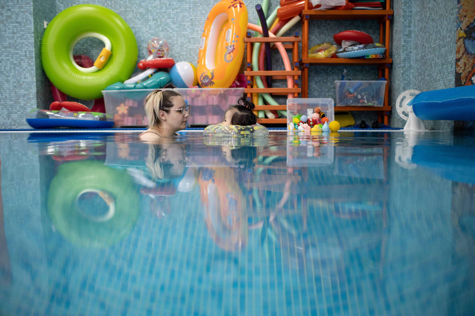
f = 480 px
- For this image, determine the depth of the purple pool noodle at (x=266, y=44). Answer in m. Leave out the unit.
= 4.30
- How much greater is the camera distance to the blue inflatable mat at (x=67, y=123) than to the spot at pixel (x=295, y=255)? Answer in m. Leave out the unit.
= 2.64
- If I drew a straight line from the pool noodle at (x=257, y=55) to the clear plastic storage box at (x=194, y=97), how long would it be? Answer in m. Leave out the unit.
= 0.69
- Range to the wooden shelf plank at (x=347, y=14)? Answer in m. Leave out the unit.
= 4.19
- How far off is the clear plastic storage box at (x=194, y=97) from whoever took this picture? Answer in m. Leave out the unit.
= 4.23
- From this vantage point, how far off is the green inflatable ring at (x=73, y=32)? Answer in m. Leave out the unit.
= 4.38
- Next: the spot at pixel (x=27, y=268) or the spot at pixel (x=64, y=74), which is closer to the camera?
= spot at pixel (x=27, y=268)
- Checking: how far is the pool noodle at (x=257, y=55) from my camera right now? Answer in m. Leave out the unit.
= 4.31
